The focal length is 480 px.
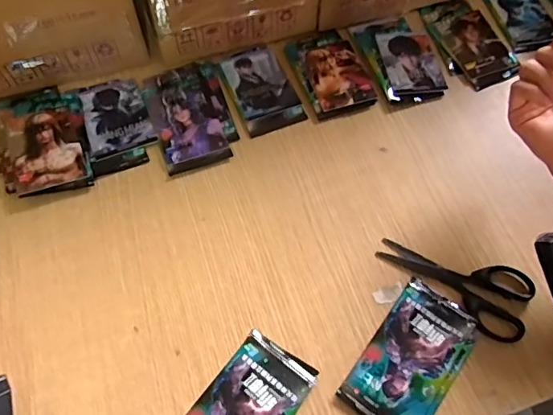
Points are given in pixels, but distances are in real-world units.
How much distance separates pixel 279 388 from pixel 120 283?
0.601 ft

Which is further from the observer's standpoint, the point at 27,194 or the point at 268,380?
the point at 27,194

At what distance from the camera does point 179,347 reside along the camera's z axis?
0.447 meters

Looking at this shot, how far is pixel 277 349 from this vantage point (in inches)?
17.36

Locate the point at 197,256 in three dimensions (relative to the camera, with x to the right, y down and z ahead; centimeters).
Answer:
(-7.9, 5.0, 48.8)

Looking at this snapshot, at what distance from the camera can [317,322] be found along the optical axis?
18.05 inches

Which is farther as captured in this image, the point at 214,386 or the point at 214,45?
the point at 214,45

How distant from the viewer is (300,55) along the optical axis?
0.606m

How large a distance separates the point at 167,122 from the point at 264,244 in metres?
0.185

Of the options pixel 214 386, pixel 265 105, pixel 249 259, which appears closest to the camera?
pixel 214 386

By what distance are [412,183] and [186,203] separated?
250mm

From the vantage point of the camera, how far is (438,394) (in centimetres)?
42.0

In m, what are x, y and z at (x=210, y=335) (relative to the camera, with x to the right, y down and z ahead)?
(-0.061, 0.120, 0.452)

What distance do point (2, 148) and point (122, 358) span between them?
0.270 m

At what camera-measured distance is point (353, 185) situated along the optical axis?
20.83 inches

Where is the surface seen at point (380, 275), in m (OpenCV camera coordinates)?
(0.105, 0.068, 0.479)

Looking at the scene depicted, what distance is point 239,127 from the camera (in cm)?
56.0

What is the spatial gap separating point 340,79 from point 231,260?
0.861 ft

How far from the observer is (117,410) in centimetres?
42.4

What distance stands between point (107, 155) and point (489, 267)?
42.2 centimetres

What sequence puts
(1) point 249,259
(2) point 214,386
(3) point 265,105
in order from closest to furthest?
(2) point 214,386
(1) point 249,259
(3) point 265,105

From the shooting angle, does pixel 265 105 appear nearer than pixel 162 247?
No

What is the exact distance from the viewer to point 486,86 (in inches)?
23.43
